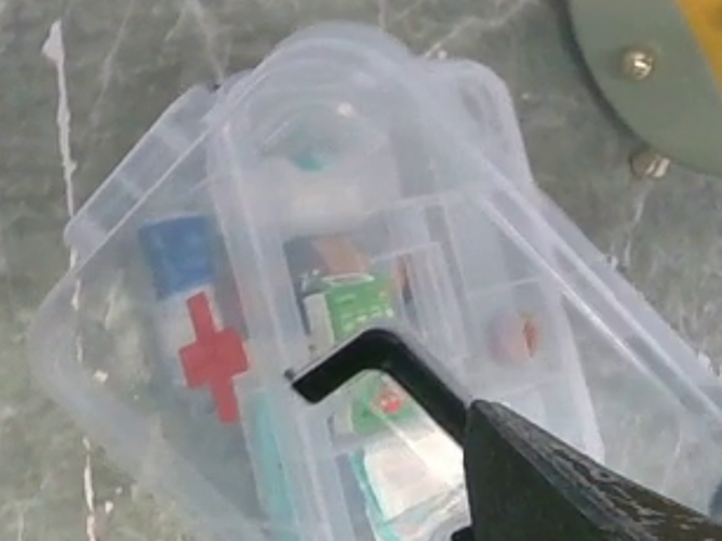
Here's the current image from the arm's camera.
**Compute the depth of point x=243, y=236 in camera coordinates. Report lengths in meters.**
0.344 meters

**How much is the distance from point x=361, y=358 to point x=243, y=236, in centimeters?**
10.6 centimeters

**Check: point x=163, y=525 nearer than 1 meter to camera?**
yep

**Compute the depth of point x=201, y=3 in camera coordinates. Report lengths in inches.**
19.7 inches

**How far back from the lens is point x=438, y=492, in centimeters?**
37.7 centimeters

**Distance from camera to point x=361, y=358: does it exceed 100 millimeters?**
yep

